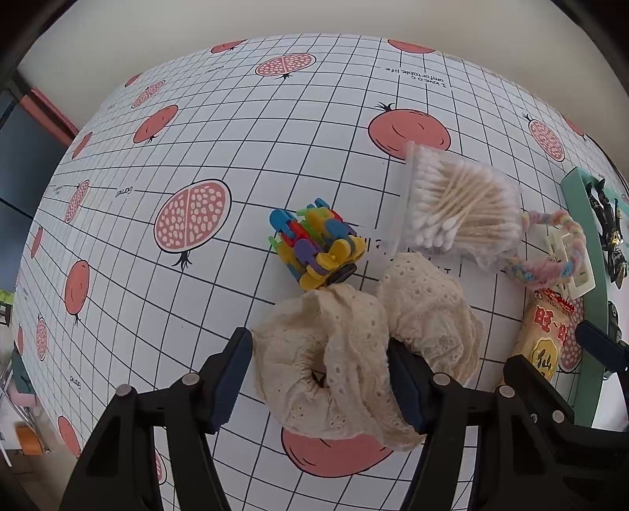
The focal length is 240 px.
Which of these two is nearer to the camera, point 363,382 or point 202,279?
point 363,382

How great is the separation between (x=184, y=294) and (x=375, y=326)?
4.96 inches

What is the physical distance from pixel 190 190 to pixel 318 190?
0.104 meters

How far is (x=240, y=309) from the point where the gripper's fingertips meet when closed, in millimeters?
46

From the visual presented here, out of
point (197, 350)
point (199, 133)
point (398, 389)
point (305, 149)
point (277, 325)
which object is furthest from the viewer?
point (199, 133)

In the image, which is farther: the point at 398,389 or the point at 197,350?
the point at 197,350

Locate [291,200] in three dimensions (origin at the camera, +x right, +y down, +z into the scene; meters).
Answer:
(-0.014, -0.046, 0.155)

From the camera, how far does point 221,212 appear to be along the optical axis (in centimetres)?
16.0

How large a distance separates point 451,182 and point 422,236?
0.043m

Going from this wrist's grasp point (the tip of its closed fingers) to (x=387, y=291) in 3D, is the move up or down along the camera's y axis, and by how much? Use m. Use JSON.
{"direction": "up", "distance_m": 0.025}

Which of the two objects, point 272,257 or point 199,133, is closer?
point 272,257

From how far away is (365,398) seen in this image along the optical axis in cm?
8.6

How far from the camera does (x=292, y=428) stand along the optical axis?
95mm

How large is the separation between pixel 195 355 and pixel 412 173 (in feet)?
0.584

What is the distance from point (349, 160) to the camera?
0.518 feet

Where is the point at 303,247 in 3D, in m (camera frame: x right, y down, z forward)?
(-0.004, -0.010, 0.106)

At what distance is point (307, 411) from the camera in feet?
0.302

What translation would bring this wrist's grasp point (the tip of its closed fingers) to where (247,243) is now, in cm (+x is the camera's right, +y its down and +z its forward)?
(-4.2, -5.2, 2.0)

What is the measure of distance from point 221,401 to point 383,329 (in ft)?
0.224

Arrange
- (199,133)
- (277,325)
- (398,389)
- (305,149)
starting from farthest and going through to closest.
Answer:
(199,133), (305,149), (277,325), (398,389)

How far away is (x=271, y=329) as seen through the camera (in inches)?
4.30

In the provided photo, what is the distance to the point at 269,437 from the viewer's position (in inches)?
4.65

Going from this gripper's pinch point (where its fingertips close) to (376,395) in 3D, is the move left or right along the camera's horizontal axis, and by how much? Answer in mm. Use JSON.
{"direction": "right", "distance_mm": 25}

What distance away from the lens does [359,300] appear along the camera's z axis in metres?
0.098

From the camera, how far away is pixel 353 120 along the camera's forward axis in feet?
0.553

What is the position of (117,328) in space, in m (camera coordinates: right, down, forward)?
(-0.165, 0.049, 0.149)

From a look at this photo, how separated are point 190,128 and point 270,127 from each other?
0.097 meters
